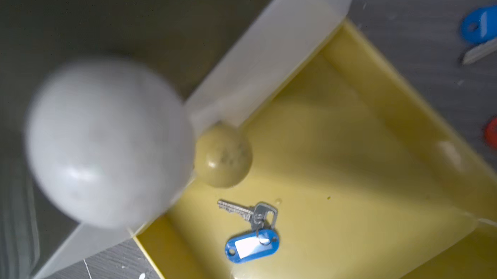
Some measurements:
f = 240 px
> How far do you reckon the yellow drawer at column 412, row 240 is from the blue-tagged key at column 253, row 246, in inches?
Straight line: 4.7 in.
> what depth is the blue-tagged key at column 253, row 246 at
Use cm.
The camera is 21.4 cm from the blue-tagged key at column 253, row 246.
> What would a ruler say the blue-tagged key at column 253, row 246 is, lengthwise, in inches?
I'd say 2.0 in.
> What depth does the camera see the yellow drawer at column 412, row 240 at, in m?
Somewhere near 0.180 m.
